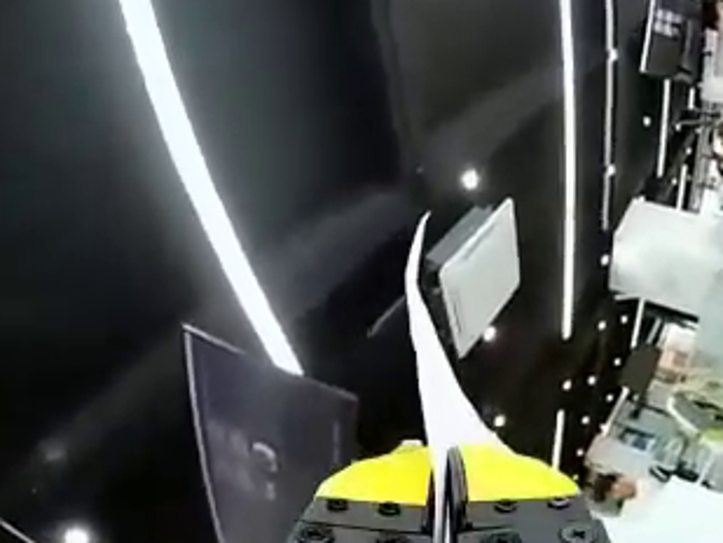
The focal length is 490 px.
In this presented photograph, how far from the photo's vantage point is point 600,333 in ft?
18.72

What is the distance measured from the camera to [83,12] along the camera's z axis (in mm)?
1649

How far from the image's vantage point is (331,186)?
9.189 ft

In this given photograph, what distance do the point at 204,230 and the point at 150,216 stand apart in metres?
0.47

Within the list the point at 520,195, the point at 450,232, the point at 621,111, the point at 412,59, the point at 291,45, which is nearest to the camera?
the point at 291,45

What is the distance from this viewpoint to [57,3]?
155.7 cm

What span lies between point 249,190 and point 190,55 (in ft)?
2.49

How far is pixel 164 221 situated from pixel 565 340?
461.9 centimetres

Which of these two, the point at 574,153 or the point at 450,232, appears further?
the point at 574,153

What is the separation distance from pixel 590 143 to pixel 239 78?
386.0 centimetres

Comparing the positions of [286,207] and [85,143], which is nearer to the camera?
[85,143]

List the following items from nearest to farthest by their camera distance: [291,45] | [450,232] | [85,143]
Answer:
[85,143]
[291,45]
[450,232]

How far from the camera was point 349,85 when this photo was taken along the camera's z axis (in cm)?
264.8

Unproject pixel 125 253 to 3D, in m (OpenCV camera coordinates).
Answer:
(-1.138, -0.060, 2.170)

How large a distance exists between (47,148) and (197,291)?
1060 mm

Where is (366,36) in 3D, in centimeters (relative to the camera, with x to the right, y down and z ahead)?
(-0.8, -133.1, 258.7)

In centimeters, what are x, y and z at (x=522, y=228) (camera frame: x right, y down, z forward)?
(143.4, -37.9, 421.7)

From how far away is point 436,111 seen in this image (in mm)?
3125

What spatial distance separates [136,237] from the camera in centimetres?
218.6

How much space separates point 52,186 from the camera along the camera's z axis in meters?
1.84

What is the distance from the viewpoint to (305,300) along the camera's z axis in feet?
9.59

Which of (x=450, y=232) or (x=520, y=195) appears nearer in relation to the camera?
(x=450, y=232)

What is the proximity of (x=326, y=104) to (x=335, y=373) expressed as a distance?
172.6 centimetres
